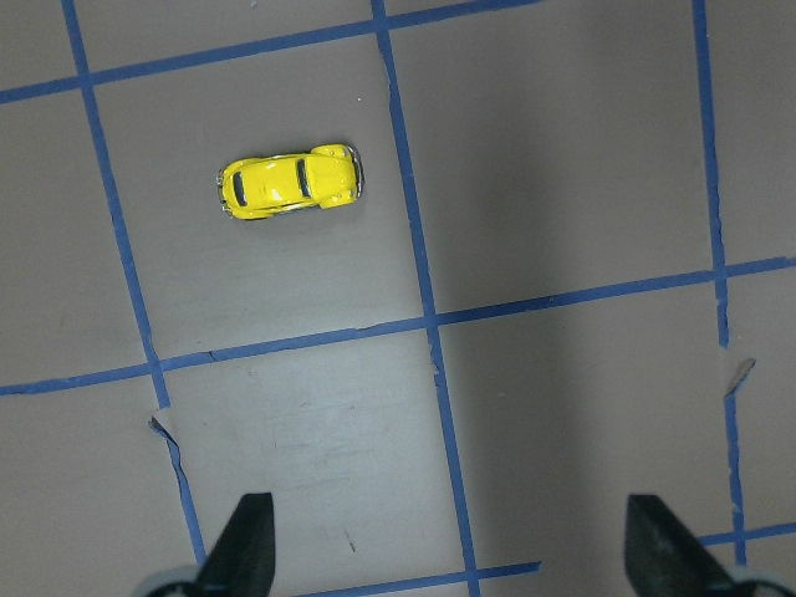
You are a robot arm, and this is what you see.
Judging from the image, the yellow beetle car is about 11.3 cm long.
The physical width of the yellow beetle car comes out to 4.1 cm.
